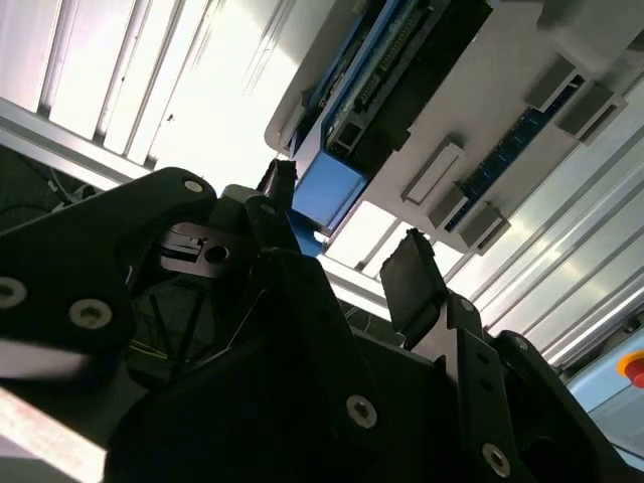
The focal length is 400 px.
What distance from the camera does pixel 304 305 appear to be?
7.9 centimetres

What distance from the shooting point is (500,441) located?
7.2 centimetres

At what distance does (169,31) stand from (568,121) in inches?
11.27

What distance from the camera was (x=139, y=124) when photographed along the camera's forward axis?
29.6 centimetres

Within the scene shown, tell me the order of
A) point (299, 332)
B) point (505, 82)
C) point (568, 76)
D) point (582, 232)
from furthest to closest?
point (582, 232) > point (505, 82) > point (568, 76) > point (299, 332)

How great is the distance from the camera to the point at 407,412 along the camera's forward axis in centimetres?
7.7

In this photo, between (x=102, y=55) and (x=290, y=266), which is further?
(x=102, y=55)

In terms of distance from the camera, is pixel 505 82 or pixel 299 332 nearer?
pixel 299 332

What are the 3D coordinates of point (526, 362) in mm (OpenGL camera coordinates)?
(55, -33, -106)

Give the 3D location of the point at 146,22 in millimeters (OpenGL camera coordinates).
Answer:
(-115, 144, -261)

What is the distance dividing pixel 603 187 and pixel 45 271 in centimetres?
39.3

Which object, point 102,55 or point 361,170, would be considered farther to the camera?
point 102,55

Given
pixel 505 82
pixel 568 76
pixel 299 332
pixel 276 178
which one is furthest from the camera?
pixel 505 82

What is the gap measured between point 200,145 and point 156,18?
8.8 centimetres

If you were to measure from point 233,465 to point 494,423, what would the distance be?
4.9cm

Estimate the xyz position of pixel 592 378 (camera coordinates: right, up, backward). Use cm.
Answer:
(28.3, -14.5, -41.0)

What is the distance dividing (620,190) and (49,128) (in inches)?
18.04

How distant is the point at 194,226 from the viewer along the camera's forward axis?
0.098 metres

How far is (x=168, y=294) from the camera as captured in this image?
1.361 metres

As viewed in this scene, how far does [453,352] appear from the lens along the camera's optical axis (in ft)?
0.305

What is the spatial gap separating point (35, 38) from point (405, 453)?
0.330 metres

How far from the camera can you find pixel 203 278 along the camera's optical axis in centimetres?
10.4

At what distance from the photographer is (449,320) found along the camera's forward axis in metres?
0.109
